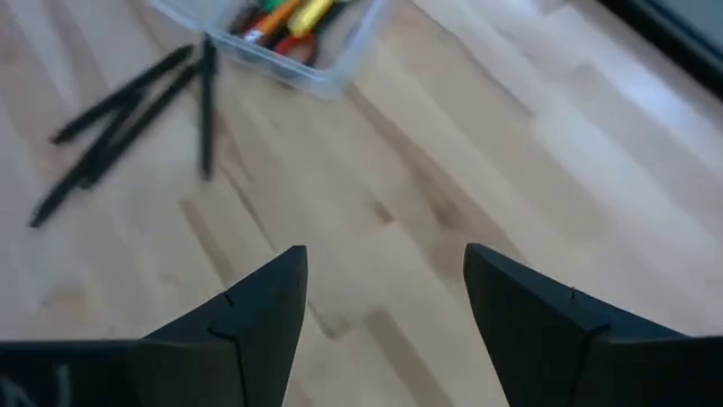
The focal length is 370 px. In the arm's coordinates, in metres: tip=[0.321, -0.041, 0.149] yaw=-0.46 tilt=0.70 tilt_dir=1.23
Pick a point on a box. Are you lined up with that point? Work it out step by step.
Box: pixel (303, 70)
Going straight down, the gripper lands at: (397, 304)
Offset right in the picture ≈ -0.070 m
Offset up in the picture ≈ 0.180 m
Picture right, in the arm's axes = (cos(yaw), sin(yaw)) = (cos(-0.46), sin(-0.46)) = (0.896, -0.444)
Picture up, in the arm's axes = (-sin(yaw), cos(yaw)) = (0.444, 0.896)
Move = offset right × picture right + offset up × picture up = -0.070 × (0.896, -0.444) + 0.180 × (0.444, 0.896) = (0.017, 0.192) m
Target = tip + move = (0.321, -0.041) + (0.017, 0.192) = (0.338, 0.151) m
Length of the move = √(0.017² + 0.192²) = 0.193 m
Lined up (within 0.02 m)? 0.193 ≥ 0.02, so no
